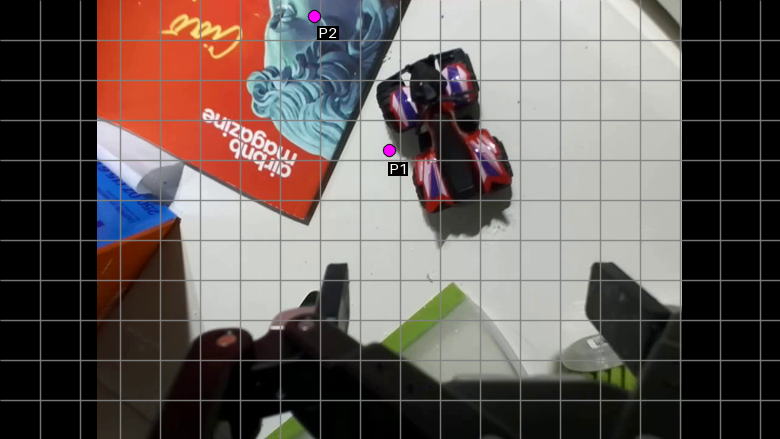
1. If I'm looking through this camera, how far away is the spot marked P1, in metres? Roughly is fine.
0.28
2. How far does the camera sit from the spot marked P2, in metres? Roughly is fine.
0.26
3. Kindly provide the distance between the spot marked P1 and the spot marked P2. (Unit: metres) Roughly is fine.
0.09
